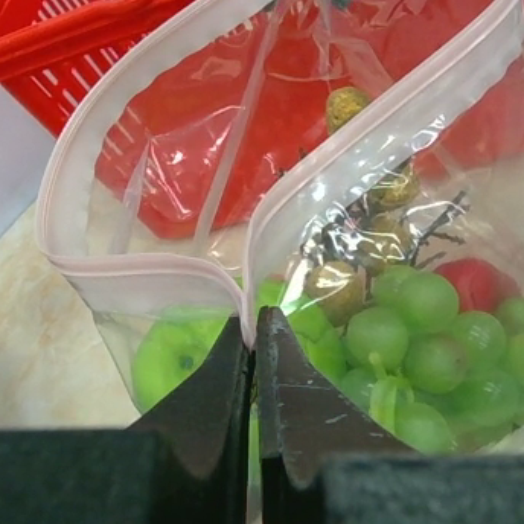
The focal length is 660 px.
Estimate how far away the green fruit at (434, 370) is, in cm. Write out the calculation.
Real size ~ 1.6 cm
Endpoints: (434, 335), (434, 392)
Size in the image = 392 - 335 = 57 px
Distance from the camera = focal length * real size / size in the image = 660 * 1.6 / 57 = 18.5 cm
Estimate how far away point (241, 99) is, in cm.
22.9
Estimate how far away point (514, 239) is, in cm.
18.6
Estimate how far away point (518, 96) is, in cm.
16.6
